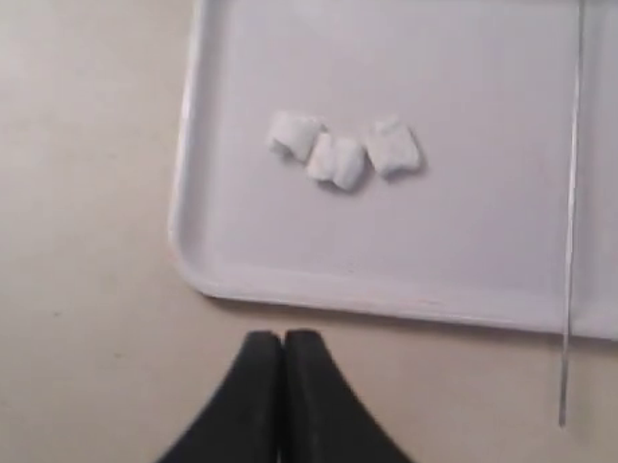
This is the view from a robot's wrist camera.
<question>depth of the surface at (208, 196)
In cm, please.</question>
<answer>34.8 centimeters</answer>
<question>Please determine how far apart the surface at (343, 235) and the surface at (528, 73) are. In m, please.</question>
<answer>0.131 meters</answer>
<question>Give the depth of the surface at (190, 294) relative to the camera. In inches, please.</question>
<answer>13.3 inches</answer>
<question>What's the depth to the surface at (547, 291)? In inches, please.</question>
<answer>12.9 inches</answer>
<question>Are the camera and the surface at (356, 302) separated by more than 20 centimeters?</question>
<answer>Yes</answer>
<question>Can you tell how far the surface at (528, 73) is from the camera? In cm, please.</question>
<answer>35.3 centimeters</answer>
